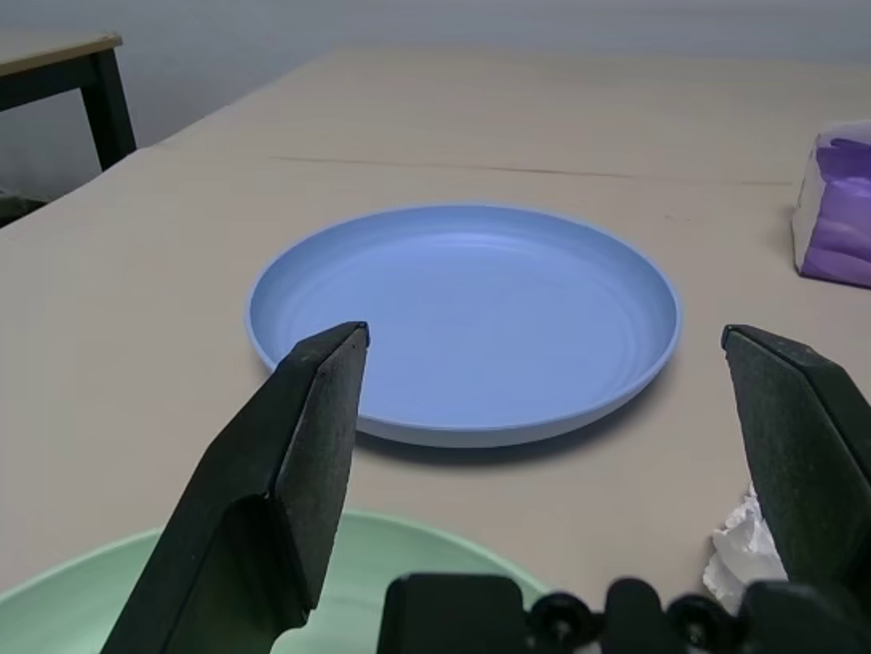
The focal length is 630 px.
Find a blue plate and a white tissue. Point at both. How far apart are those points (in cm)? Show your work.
Blue plate: at (520, 323), depth ~ 29.0 cm
White tissue: at (747, 558), depth ~ 17.3 cm
Difference in the image plane ~ 8.0 cm
Depth difference = 29.0 - 17.3 = 11.7 cm
Straight-line distance = sqrt(difference in the image plane**2 + depth difference**2) = sqrt(8.0**2 + 11.7**2) = 14.2 cm
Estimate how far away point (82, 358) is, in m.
0.27
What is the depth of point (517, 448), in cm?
22.8
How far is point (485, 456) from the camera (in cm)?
22.5
